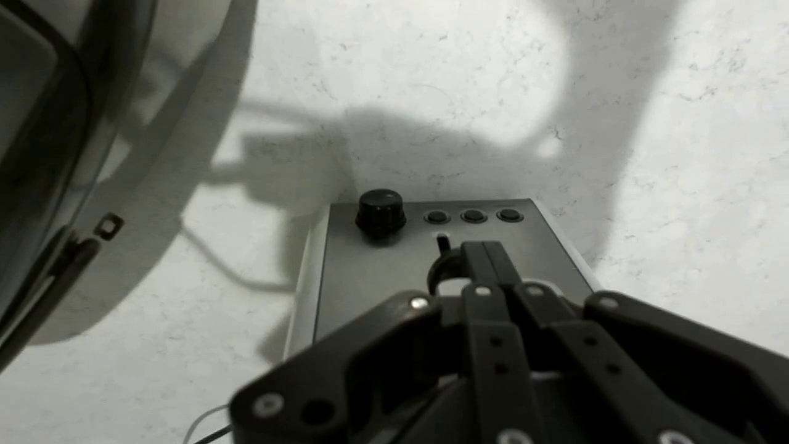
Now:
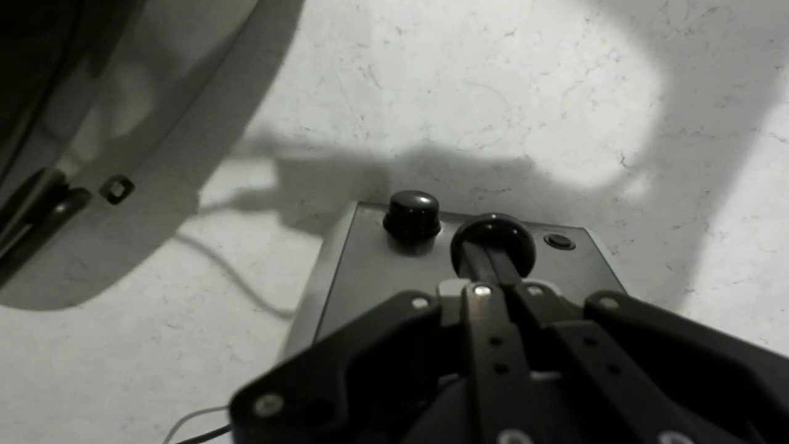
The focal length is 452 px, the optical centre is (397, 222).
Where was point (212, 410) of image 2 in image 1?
[223, 407]
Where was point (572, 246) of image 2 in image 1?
[520, 218]
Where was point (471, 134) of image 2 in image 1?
[422, 129]
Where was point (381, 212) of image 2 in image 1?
[352, 211]
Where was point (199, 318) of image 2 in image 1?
[199, 327]
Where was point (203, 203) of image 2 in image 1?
[187, 225]
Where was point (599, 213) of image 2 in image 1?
[543, 181]
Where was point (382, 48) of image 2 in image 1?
[331, 64]
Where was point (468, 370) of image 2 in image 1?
on the gripper
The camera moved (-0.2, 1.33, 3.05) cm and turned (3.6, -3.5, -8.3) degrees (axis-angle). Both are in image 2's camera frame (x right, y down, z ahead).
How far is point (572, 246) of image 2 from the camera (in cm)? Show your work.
In image 1: (520, 218)
Lens distortion: small
Corrected for the turn = (520, 218) rotated by (-3.6, 3.5, 8.3) degrees = (548, 267)
Disparity in x = 548 − 572 = -24 px
Pixels from centre = 548 − 397 = 151 px
Depth = (focal length × move right − pixels from centre × move ahead) ÷ disparity = (452 × (-0.2) − 151 × 3.05) ÷ (-24) = (-90.4 − 460.55) ÷ (-24) = -550.95 ÷ (-24) = 23.0 cm
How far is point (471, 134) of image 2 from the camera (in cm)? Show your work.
In image 1: (422, 129)
Lens distortion: small
Corrected for the turn = (422, 129) rotated by (-3.6, 3.5, 8.3) degrees = (460, 164)
Disparity in y = 164 − 134 = 30 px
Pixels from centre = 164 − 222 = -58 px
Depth = (focal length × move down − pixels from centre × move ahead) ÷ disparity = (452 × 1.33 − (-58) × 3.05) ÷ 30 = (601.16 − (-176.9)) ÷ 30 = 778.06 ÷ 30 = 25.9 cm
